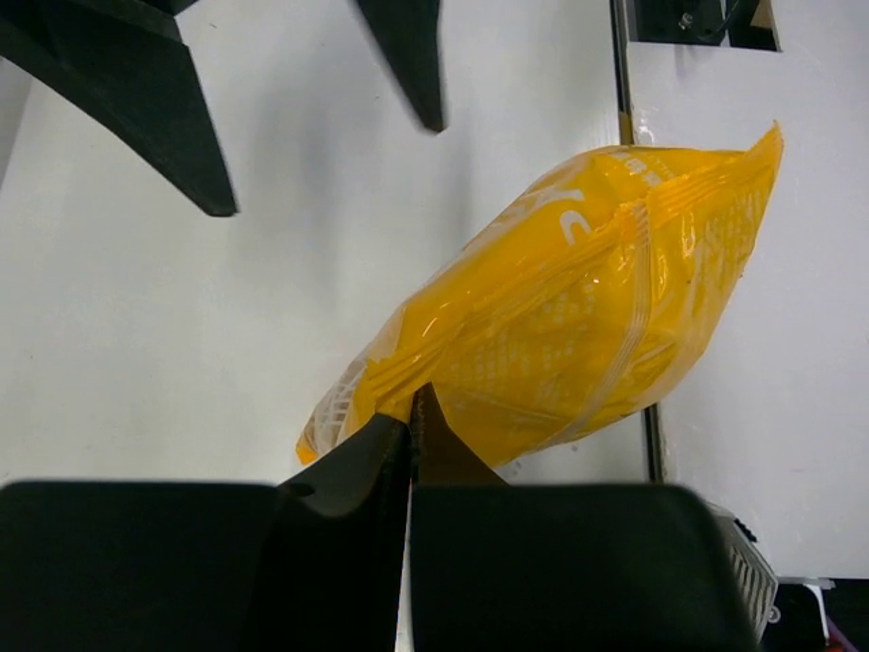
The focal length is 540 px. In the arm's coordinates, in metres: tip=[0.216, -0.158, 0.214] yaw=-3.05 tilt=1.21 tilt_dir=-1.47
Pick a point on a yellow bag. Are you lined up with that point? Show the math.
Yellow bag: pixel (584, 302)
Where the gripper would land, going straight down: (412, 390)
Error right in the picture ≈ 0.048 m
Error up in the picture ≈ 0.025 m
Picture right, in the arm's axes = (cos(yaw), sin(yaw)) = (cos(-3.05), sin(-3.05)) = (-0.996, -0.091)
Picture up, in the arm's axes = (-sin(yaw), cos(yaw)) = (0.091, -0.996)
Move = error right × picture right + error up × picture up = 0.048 × (-0.996, -0.091) + 0.025 × (0.091, -0.996) = (-0.046, -0.029) m
New position = tip + move = (0.216, -0.158) + (-0.046, -0.029) = (0.170, -0.187) m
Length of the move = √((-0.046)² + (-0.029)²) = 0.054 m
Lined up (within 0.02 m)? 0.054 ≥ 0.02, so no
